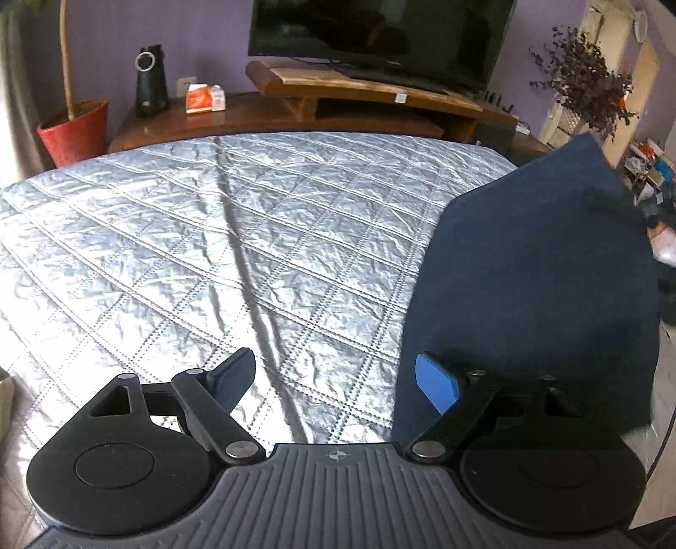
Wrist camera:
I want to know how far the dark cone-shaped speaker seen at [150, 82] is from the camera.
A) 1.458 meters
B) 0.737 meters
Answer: B
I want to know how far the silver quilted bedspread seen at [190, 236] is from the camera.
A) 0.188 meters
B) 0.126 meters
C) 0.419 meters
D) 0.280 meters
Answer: D
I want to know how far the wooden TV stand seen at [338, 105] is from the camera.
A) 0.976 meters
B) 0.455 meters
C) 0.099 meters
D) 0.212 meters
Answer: A
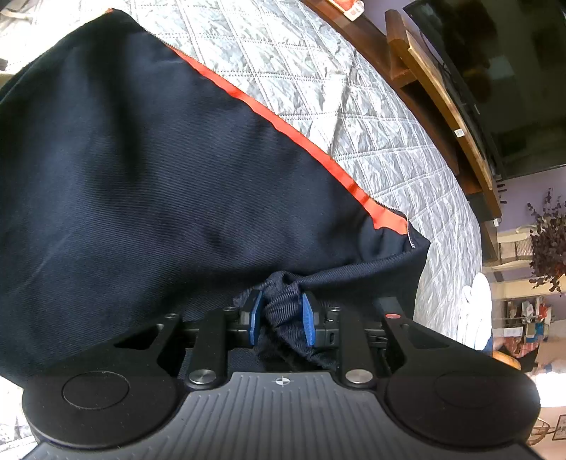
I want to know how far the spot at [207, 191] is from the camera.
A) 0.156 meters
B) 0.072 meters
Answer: A
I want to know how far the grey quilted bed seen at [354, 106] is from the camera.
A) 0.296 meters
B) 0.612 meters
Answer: A
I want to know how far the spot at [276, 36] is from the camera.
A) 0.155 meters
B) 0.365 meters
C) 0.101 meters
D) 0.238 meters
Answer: D
